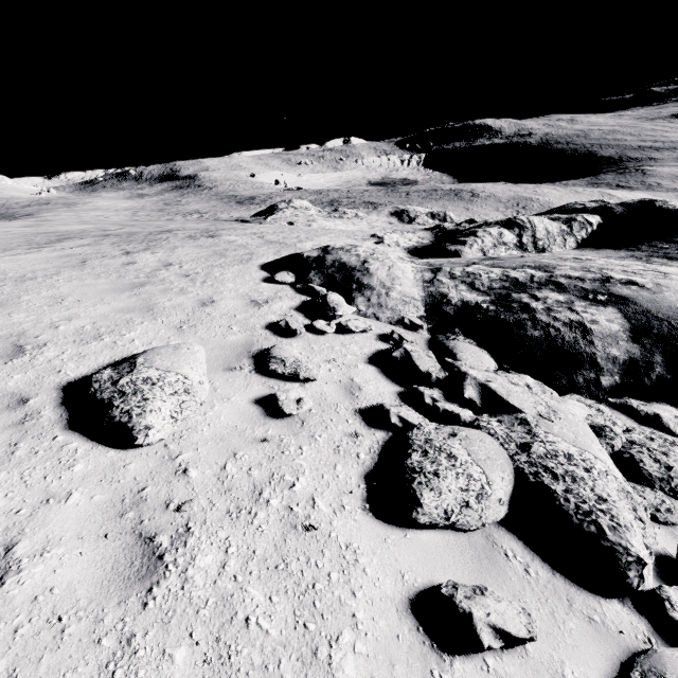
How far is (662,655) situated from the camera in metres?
2.66

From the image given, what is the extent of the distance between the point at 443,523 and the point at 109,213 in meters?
64.5

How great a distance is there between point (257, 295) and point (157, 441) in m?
5.25

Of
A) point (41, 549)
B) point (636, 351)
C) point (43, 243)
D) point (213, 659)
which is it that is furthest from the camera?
point (43, 243)

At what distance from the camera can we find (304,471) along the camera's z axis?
12.4ft

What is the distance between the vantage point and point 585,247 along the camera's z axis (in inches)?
779

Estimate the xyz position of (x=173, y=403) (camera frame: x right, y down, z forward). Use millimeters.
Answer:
(-2006, 775, 4102)

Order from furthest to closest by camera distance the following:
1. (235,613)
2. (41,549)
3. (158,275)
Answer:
(158,275) → (41,549) → (235,613)

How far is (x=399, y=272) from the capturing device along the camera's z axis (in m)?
9.48

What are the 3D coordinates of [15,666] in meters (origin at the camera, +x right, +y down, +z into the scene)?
(-1.97, 2.00, 2.06)

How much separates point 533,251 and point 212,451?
20693 millimetres

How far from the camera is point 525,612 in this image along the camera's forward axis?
8.85 ft

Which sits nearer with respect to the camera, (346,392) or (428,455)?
(428,455)

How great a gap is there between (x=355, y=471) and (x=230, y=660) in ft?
6.48

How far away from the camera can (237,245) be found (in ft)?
47.3

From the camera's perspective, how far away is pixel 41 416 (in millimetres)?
3881

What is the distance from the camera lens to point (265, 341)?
6336mm

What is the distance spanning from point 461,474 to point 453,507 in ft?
1.35

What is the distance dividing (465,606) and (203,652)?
76.1 inches

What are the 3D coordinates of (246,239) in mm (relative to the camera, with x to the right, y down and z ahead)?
(-4452, -4757, 16281)

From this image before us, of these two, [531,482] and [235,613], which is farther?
[531,482]

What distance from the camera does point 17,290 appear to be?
710 centimetres
